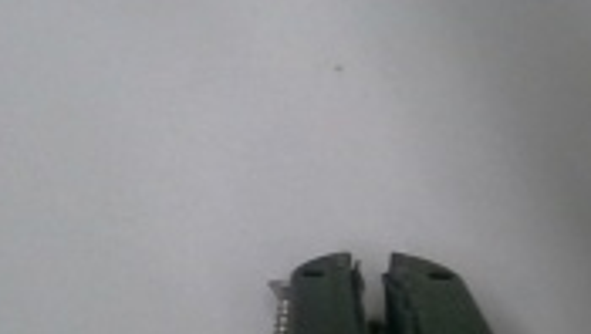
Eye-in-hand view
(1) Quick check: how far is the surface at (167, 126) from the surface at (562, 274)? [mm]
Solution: 69 millimetres
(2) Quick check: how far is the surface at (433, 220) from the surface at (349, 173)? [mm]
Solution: 16 millimetres
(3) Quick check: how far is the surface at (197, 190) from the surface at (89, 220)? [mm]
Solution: 19 millimetres
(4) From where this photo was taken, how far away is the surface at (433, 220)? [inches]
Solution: 4.6 inches
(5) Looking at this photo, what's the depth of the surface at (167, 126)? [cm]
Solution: 12.9 centimetres
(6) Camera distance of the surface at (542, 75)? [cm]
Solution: 12.5 centimetres
